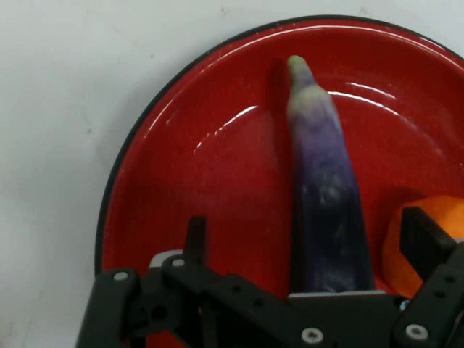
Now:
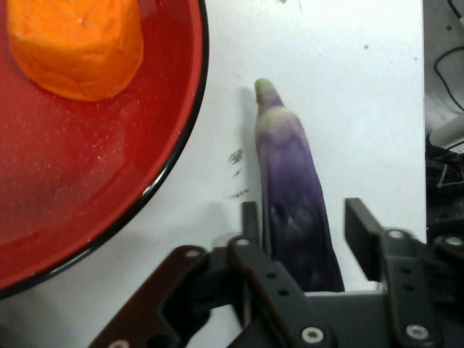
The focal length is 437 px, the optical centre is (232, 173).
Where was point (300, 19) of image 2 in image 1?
out of view
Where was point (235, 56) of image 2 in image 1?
out of view
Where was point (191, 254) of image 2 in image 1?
on the gripper
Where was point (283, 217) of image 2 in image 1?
moved
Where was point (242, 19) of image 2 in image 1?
out of view
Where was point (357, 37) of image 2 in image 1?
out of view
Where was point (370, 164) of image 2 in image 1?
out of view
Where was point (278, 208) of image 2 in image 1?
moved
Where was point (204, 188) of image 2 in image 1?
out of view
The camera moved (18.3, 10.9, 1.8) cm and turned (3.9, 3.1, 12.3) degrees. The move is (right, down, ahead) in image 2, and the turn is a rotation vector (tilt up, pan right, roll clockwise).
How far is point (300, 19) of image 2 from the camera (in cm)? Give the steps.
In image 1: out of view, so can't triangulate
Estimated depth: about 25.7 cm
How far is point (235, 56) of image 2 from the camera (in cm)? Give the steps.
In image 1: out of view, so can't triangulate
Estimated depth: about 24.7 cm
